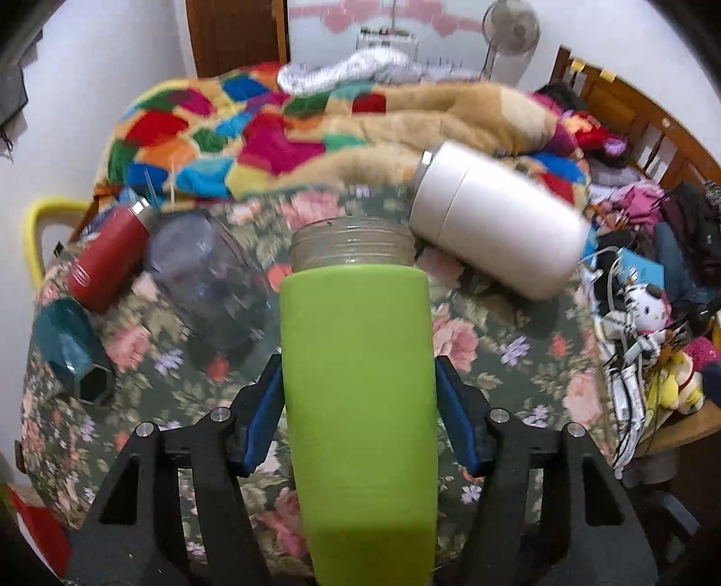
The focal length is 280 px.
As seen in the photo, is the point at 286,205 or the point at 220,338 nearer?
the point at 220,338

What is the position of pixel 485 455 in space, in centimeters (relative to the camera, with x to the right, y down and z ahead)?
(3.4, 4.6, 6.2)

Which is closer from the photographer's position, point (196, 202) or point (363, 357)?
point (363, 357)

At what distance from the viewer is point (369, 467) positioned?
0.084m

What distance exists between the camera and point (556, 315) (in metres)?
0.206

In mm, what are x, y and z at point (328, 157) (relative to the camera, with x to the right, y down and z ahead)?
(-56, -225, 429)

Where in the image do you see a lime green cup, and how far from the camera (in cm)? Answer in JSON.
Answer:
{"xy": [358, 382], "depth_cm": 8.8}

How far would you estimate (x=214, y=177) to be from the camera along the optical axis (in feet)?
1.407

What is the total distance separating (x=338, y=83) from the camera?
1.948 feet

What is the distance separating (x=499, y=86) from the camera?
17.55 inches

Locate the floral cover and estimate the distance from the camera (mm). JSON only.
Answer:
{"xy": [517, 351], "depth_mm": 190}

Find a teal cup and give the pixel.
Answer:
(72, 349)

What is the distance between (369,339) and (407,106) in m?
0.625

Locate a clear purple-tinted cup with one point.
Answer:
(207, 279)

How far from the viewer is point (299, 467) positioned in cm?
9.3

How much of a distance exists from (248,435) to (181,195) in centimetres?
52.0

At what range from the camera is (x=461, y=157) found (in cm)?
17.6

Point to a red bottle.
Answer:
(105,261)

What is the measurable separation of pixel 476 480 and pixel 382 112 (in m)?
0.678

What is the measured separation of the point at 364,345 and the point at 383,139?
0.526 m

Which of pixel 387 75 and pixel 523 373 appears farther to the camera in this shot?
pixel 387 75

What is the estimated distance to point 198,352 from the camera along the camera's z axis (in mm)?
186
